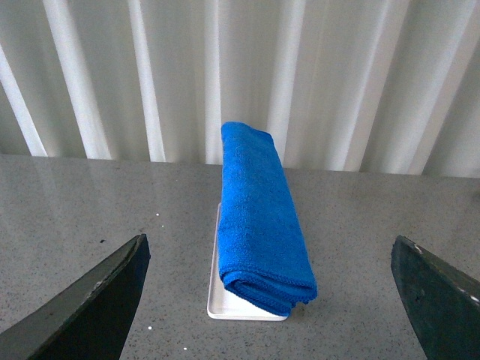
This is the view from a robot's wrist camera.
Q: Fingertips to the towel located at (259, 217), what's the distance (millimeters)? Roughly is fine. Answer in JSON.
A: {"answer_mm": 249}
